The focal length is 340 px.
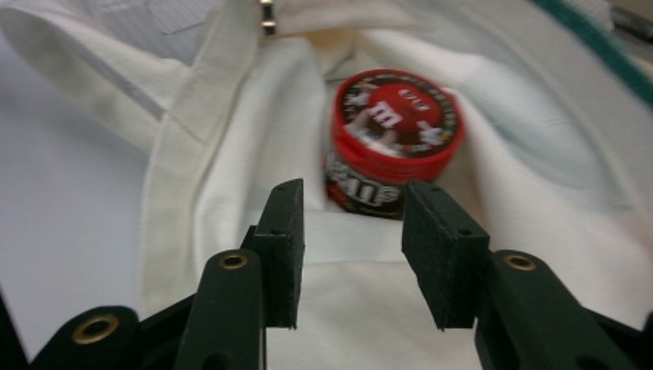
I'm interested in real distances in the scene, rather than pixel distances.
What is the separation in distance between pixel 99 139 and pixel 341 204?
0.569 ft

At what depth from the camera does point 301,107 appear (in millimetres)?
208

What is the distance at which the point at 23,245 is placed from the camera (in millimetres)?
183

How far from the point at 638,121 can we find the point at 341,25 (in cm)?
17.1

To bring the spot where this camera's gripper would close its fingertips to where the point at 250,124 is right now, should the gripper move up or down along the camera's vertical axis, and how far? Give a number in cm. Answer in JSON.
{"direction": "up", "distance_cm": 3.9}

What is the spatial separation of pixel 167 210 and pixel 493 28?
210 mm

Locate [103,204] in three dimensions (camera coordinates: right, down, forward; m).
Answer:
(-0.134, 0.012, 0.201)

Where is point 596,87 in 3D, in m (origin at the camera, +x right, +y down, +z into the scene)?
(0.139, -0.050, 0.171)

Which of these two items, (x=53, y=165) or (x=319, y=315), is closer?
(x=319, y=315)

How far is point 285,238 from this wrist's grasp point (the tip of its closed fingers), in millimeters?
42

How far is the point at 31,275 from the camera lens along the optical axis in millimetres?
175

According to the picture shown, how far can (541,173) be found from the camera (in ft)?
0.60

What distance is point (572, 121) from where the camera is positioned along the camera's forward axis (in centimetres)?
18.1

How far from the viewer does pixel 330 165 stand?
0.18 metres

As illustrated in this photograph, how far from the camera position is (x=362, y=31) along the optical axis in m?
0.23

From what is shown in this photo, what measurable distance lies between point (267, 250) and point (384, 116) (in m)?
0.10

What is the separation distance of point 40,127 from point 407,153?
0.25 meters

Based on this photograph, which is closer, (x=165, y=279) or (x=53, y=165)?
(x=165, y=279)

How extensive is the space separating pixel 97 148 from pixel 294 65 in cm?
14.4

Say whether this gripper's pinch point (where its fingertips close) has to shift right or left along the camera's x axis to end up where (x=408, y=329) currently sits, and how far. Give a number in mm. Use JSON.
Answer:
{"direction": "right", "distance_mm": 29}

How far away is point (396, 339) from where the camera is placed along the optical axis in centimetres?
15.2

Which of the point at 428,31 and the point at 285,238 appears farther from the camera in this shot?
the point at 428,31

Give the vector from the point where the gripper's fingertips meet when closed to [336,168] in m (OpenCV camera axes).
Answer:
(-0.003, -0.015, 0.059)

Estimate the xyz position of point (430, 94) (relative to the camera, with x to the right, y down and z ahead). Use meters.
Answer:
(0.053, -0.045, 0.168)

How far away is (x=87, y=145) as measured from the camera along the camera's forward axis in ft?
0.73

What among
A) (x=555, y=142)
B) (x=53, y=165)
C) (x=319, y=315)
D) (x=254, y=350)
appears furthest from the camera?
(x=53, y=165)

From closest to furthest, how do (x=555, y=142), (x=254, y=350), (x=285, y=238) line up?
(x=254, y=350)
(x=285, y=238)
(x=555, y=142)
